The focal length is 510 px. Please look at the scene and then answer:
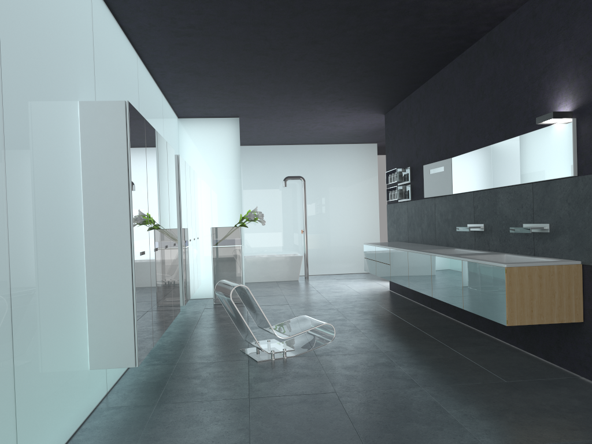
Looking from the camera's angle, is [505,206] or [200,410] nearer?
[200,410]

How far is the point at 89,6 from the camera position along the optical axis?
4.61m

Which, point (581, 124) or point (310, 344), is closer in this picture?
point (581, 124)

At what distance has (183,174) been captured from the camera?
790cm

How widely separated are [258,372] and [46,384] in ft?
7.58

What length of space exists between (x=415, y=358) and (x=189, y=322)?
12.9ft

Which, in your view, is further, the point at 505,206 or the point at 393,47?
the point at 393,47

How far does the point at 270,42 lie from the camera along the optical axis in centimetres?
641

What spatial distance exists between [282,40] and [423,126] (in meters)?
3.36

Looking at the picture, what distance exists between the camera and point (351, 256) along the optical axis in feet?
48.9

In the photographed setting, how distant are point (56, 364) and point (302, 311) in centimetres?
559

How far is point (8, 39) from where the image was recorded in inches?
117

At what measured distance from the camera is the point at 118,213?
13.9ft

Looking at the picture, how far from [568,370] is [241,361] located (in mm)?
3330

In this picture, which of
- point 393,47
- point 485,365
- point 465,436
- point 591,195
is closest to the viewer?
point 465,436

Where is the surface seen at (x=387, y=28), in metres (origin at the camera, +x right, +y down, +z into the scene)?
(1.08, -2.42, 6.06)

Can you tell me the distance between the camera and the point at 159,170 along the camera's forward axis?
5.69 m

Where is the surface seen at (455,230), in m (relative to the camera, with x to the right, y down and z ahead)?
(2.32, -0.04, 7.45)

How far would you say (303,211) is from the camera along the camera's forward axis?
46.0 ft

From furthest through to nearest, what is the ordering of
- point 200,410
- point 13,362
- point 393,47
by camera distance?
point 393,47 → point 200,410 → point 13,362

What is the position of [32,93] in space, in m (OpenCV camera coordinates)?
(-1.69, -0.89, 3.28)

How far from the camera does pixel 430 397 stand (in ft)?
14.3

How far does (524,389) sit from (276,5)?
4422 mm
